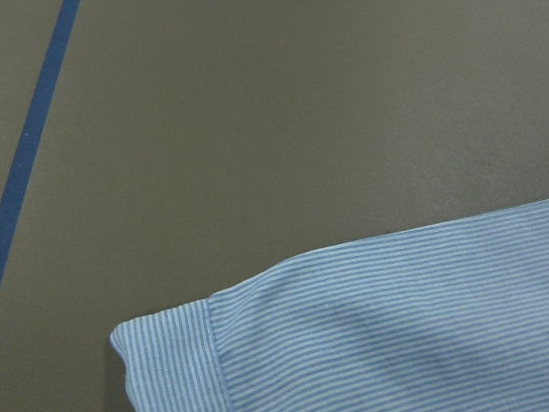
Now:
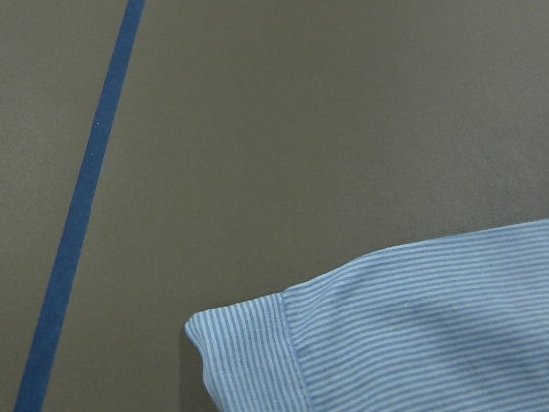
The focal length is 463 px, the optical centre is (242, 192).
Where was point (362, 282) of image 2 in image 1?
[285, 285]
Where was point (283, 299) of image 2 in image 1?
[208, 305]
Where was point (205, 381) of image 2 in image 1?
[127, 390]
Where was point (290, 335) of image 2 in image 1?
[214, 341]
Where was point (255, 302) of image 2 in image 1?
[179, 309]
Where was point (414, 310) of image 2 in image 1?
[335, 311]
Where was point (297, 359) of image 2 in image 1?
[219, 364]
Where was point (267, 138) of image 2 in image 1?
[197, 146]
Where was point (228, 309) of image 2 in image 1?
[152, 317]
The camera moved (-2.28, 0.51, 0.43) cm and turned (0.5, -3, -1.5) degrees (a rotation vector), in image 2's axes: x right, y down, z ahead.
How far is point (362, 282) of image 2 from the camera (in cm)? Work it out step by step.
In image 1: (285, 285)
Lens distortion: small
Without the rotation = (285, 285) rotated by (-0.5, 3, 1.5) degrees = (307, 291)
Shift in x = 307 − 362 = -55 px
Pixels from centre = 307 − 242 = 65 px
Depth = (focal length × move right − pixels from centre × move ahead) ÷ shift = (463 × (-2.28) − 65 × 0.43) ÷ (-55) = (-1055.64 − 27.95) ÷ (-55) = -1083.59 ÷ (-55) = 19.7 cm
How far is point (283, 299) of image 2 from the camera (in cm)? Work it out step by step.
In image 1: (208, 305)
Lens distortion: small
Without the rotation = (208, 305) rotated by (-0.5, 3, 1.5) degrees = (229, 308)
Shift in x = 229 − 283 = -54 px
Pixels from centre = 229 − 242 = -13 px
Depth = (focal length × move right − pixels from centre × move ahead) ÷ shift = (463 × (-2.28) − (-13) × 0.43) ÷ (-54) = (-1055.64 − (-5.59)) ÷ (-54) = -1050.05 ÷ (-54) = 19.4 cm
